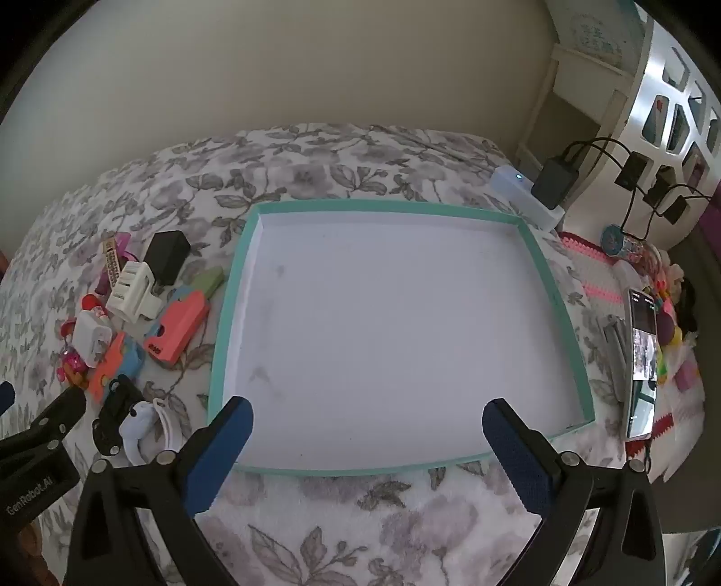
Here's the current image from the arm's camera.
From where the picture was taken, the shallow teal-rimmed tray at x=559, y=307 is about 21.6 cm away.
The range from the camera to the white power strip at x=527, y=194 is 29.6 cm.
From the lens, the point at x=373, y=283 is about 23.6 cm away.
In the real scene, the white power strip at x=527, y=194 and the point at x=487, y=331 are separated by 22.1 cm, point to point.
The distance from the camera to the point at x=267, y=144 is 35.6 cm.
